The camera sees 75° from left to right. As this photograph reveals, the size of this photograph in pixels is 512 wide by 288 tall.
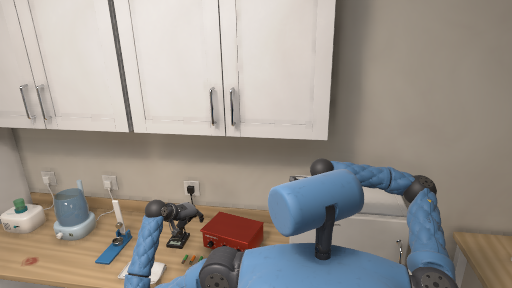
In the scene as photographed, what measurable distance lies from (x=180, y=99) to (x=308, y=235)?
728 mm

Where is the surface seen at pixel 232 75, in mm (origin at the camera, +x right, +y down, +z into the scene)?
(-90, -261, 1266)

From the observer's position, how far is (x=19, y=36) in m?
1.365

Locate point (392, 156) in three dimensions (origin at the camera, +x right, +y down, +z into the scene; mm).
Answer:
(615, 56, 1493)

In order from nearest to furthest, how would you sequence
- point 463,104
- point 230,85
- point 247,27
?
point 247,27 → point 230,85 → point 463,104

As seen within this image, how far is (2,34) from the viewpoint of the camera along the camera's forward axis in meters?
1.383

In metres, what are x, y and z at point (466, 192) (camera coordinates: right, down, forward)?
(0.946, 0.218, 1.491)

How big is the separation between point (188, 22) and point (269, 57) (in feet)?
1.077

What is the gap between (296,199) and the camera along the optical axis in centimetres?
69.3

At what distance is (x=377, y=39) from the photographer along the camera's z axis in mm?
1336

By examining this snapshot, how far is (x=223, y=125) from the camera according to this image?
1.344m

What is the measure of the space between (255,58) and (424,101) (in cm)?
73.7

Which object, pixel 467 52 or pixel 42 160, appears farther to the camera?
pixel 42 160

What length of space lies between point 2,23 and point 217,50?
91.9cm

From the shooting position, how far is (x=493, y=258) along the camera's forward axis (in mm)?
1376

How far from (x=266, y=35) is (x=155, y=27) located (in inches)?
16.81

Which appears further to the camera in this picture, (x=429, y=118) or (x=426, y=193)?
(x=429, y=118)

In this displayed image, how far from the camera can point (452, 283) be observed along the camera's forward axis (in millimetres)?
744

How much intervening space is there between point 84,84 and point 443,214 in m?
1.705

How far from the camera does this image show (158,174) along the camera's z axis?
1747 mm

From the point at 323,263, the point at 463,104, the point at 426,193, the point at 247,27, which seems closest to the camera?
the point at 323,263

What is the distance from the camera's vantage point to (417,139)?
144.7cm

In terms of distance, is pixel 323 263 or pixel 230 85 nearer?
pixel 323 263
